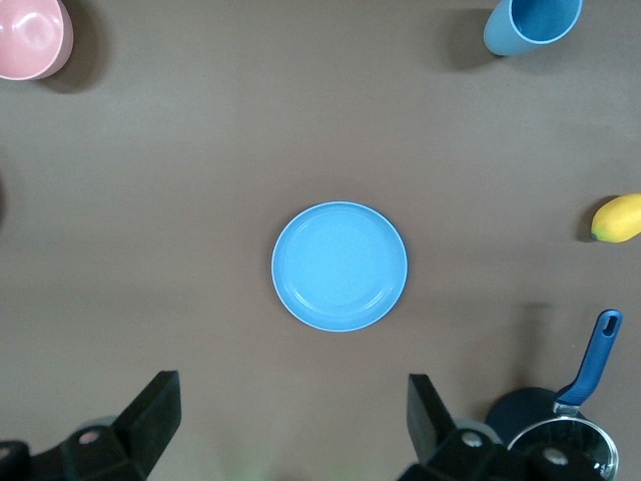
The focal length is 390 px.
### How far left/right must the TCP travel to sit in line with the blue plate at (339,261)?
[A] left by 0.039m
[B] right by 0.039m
B

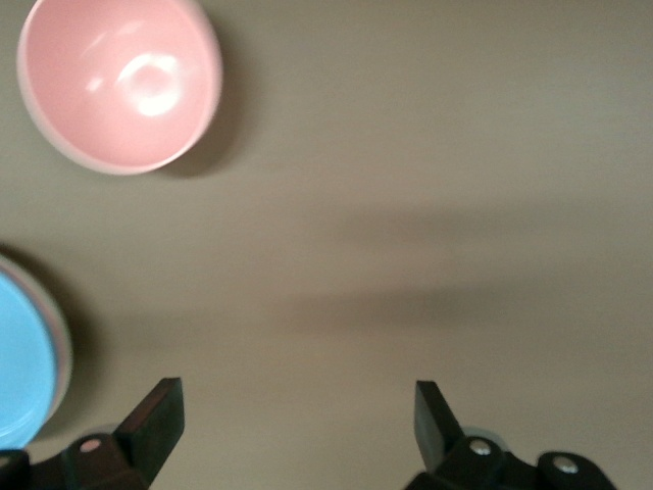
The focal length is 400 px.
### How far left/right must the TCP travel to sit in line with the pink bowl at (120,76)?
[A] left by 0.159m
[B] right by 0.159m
A

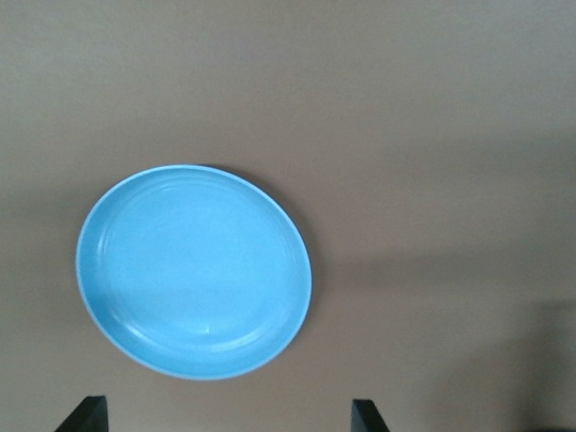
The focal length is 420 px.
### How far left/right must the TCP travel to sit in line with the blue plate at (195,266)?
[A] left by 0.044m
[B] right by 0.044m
A

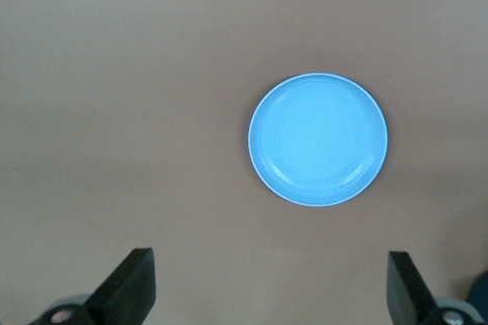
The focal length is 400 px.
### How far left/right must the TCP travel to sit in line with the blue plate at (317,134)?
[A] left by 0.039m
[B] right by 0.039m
B

